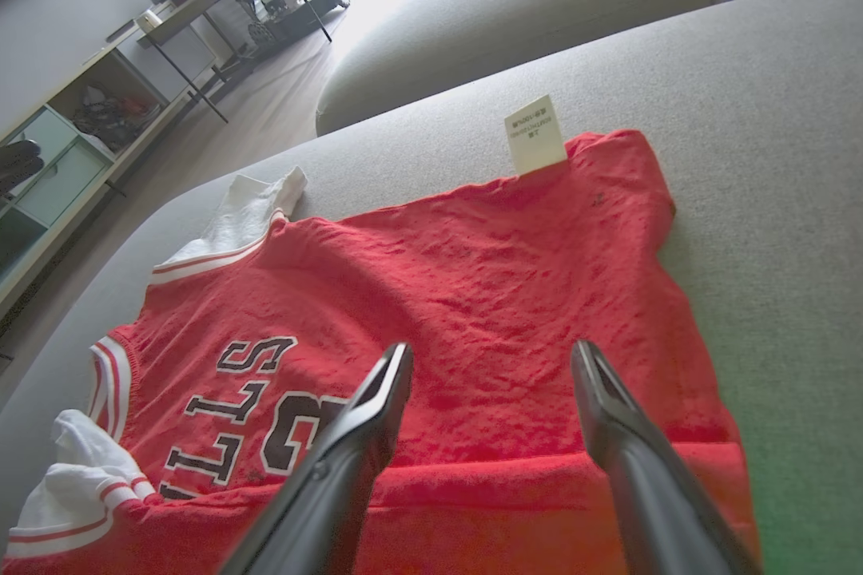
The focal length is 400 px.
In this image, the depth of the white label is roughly 19.5 cm.
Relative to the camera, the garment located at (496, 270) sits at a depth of 19.5 cm.
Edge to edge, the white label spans 2.5 cm.
